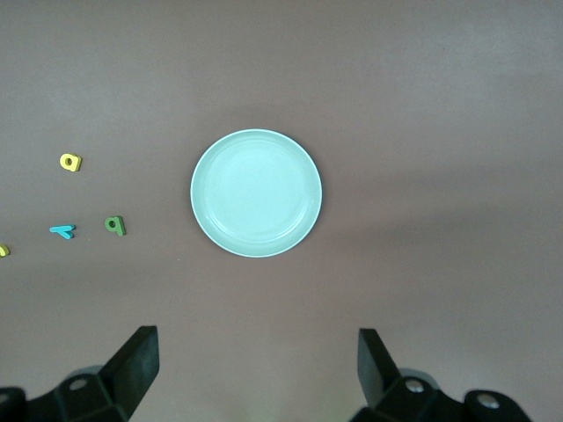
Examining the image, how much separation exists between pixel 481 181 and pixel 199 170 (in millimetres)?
447

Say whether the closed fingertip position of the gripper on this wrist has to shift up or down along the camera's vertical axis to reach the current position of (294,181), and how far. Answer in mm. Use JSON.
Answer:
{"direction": "up", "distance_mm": 108}

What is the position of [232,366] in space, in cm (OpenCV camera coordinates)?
(-9.3, 28.0, 61.7)

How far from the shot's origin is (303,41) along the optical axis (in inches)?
19.23

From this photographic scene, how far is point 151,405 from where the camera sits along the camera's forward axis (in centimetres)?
63.4

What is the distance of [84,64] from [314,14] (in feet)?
1.11

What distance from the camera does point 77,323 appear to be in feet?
1.93

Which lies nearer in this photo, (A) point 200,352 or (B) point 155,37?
(B) point 155,37

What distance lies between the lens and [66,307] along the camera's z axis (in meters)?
0.58

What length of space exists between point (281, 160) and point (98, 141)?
28.1 cm

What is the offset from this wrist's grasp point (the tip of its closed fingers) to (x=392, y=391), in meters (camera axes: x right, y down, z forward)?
(0.044, -0.005, -0.061)

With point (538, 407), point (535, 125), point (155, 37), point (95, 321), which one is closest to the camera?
point (155, 37)

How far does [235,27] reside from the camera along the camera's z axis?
48.1cm

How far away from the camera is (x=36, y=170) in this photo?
0.52 m

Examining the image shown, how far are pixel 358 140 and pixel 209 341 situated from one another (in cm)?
42.8

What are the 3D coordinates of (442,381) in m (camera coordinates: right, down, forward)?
(0.299, 0.319, 0.633)

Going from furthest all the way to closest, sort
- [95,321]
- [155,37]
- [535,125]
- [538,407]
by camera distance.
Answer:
[538,407], [95,321], [535,125], [155,37]

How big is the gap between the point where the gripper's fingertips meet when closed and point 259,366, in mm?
506

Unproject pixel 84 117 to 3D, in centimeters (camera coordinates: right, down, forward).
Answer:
(-29.7, -14.2, 50.5)

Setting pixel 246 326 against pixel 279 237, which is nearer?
pixel 279 237

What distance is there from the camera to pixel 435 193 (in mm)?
548

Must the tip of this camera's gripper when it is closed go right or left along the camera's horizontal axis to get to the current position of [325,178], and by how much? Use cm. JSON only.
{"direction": "right", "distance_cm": 7.6}

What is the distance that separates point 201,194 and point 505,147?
48.2 cm

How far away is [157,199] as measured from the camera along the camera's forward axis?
53.8 centimetres

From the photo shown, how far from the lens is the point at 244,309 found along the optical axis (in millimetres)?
589

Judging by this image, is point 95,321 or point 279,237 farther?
point 95,321

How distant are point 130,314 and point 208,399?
0.22 metres
